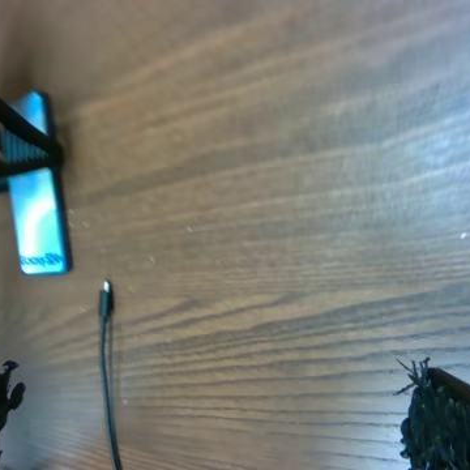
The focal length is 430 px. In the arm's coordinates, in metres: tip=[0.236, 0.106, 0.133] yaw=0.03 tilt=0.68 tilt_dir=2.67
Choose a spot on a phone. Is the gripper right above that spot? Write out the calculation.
Phone: pixel (37, 200)
Going straight down, the gripper lands at: (380, 275)
Offset right in the picture ≈ -0.295 m
Offset up in the picture ≈ 0.030 m
Picture right, in the arm's axes = (cos(yaw), sin(yaw)) = (cos(0.03), sin(0.03)) = (1.000, 0.030)
Picture up, in the arm's axes = (-sin(yaw), cos(yaw)) = (-0.030, 1.000)
Move = offset right · picture right + offset up · picture up = -0.295 · (1.000, 0.030) + 0.030 · (-0.030, 1.000) = (-0.296, 0.021) m
Target = tip + move = (0.236, 0.106) + (-0.296, 0.021) = (-0.060, 0.127) m
Length of the move = √((-0.296)² + 0.021²) = 0.297 m
Lined up (within 0.02 m)? 0.297 ≥ 0.02, so no
